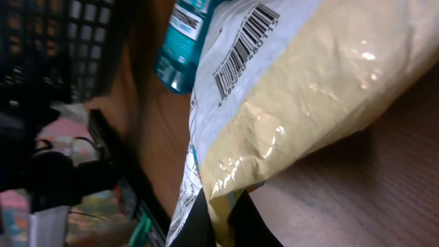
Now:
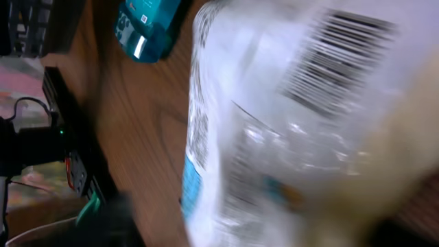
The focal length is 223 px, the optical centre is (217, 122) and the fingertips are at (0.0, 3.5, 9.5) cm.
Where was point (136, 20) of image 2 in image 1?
[175, 60]
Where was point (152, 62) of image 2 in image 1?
[188, 92]
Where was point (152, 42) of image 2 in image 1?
[188, 77]
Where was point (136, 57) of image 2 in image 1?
[177, 90]
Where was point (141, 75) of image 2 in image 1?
[178, 106]
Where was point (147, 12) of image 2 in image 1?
[183, 53]
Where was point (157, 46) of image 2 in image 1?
[192, 79]
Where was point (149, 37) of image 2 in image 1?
[185, 73]
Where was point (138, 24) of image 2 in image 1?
[177, 63]
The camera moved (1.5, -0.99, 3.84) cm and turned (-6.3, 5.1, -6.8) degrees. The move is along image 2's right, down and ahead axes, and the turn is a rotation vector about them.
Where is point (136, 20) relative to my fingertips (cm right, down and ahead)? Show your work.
In image 1: (175, 60)
Lens distortion: small
With the camera's turn undone = (175, 60) rotated by (6.3, -5.1, 6.8) degrees = (162, 25)
Shift in x = 162 - 136 = 26 px
Pixels from centre = 162 - 217 = -55 px
Depth = (focal length × move right - pixels from centre × move ahead) / shift = (223 × 1.5 - (-55) × 3.84) / 26 = (334.5 - (-211.2)) / 26 = 545.7 / 26 = 21.0 cm
Right of the camera = (x - centre x) × depth / focal length = (136 - 217) × 21.0 / 223 = -7.6 cm
Down from the camera = (y - centre y) × depth / focal length = (20 - 122) × 21.0 / 223 = -9.6 cm
Offset = (right, down, depth) - fingertips = (-7.6, -9.6, 21.0) - (0.0, 3.5, 9.5) = (-7.6, -13.1, 11.5) cm
Between the fingers? no
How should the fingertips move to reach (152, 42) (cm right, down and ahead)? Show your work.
In image 1: (188, 77)
Lens distortion: small
With the camera's turn undone = (188, 77) rotated by (6.3, -5.1, 6.8) degrees = (174, 45)
Shift in x = 174 - 152 = 22 px
Pixels from centre = 174 - 217 = -43 px
Depth = (focal length × move right - pixels from centre × move ahead) / shift = (223 × 1.5 - (-43) × 3.84) / 22 = (334.5 - (-165.12)) / 22 = 499.62 / 22 = 22.7 cm
Right of the camera = (x - centre x) × depth / focal length = (152 - 217) × 22.7 / 223 = -6.6 cm
Down from the camera = (y - centre y) × depth / focal length = (42 - 122) × 22.7 / 223 = -8.1 cm
Offset = (right, down, depth) - fingertips = (-6.6, -8.1, 22.7) - (0.0, 3.5, 9.5) = (-6.6, -11.6, 13.2) cm
Between the fingers? no
